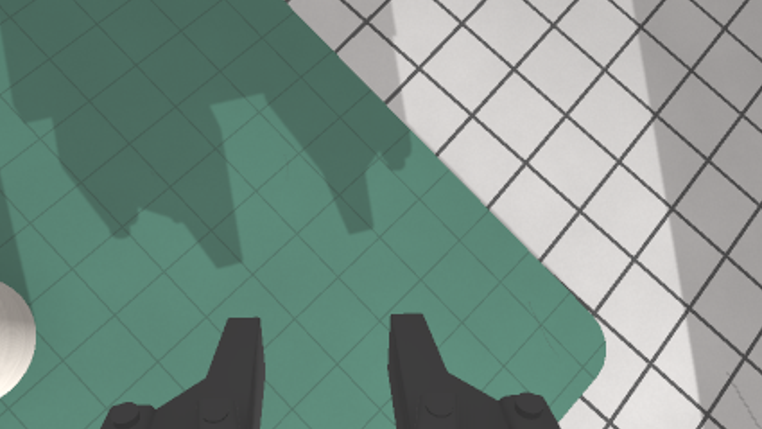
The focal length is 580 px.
<question>is it lined up with the point at (x=289, y=173) within 4 cm or not</question>
<answer>yes</answer>
<question>Need the left-right offset of the point at (x=691, y=241) wrt the fingertips. A rough figure will do. Tell me briefly.</question>
<answer>11 cm right, roughly.</answer>
<question>How far the fingers are from the point at (x=311, y=210)? A rough figure will do. Tell me briefly.</question>
<answer>roughly 4 cm</answer>
<question>Advance the TCP 9 cm along its approach direction: would it remain short of the point at (x=691, y=241)?</question>
<answer>no</answer>
<question>Question for the scene: gripper goes 8 cm ahead in its facing direction — is the point at (x=289, y=173) still beyond it?</question>
<answer>no</answer>
